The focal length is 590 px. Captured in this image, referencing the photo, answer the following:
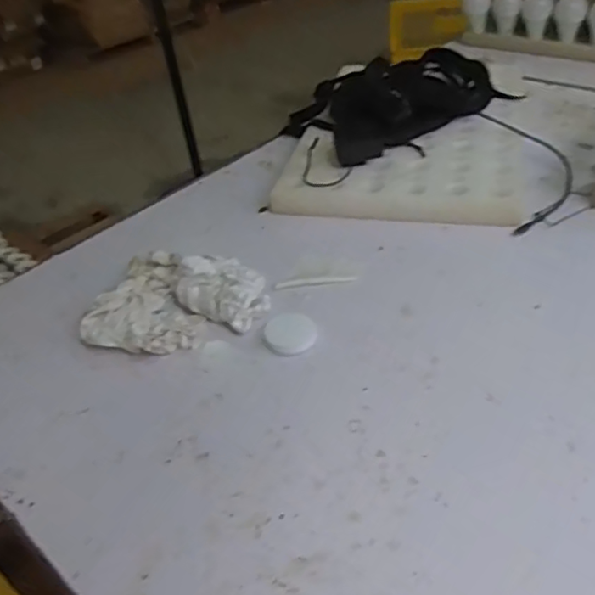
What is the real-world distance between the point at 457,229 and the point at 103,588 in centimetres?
62.5

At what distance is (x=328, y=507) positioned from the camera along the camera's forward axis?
1.729ft

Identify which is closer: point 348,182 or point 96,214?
point 348,182

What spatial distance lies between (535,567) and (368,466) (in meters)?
0.160

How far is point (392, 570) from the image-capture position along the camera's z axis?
0.477 m

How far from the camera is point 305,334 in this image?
0.695 m

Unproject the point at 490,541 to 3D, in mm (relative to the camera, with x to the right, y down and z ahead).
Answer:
(159, 201, 484)

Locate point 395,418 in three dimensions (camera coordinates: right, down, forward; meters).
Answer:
(0.099, 0.122, 0.592)

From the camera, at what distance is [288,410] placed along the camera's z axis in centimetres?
61.9

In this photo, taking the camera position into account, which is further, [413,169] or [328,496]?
[413,169]

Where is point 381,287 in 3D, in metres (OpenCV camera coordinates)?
(0.108, -0.013, 0.759)

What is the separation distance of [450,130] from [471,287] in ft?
1.216

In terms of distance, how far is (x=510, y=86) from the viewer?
1158mm

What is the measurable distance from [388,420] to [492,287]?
0.250 meters

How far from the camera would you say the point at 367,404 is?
2.024 ft

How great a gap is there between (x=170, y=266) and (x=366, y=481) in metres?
0.390

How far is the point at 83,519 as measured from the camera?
21.61 inches

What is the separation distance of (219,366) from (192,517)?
187 millimetres

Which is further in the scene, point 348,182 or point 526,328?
point 348,182

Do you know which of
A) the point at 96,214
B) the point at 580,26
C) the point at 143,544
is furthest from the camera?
the point at 96,214

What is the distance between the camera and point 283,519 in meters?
0.521

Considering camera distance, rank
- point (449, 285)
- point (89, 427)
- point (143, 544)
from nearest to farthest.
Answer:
point (143, 544), point (89, 427), point (449, 285)

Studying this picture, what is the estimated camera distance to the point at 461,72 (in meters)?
1.107
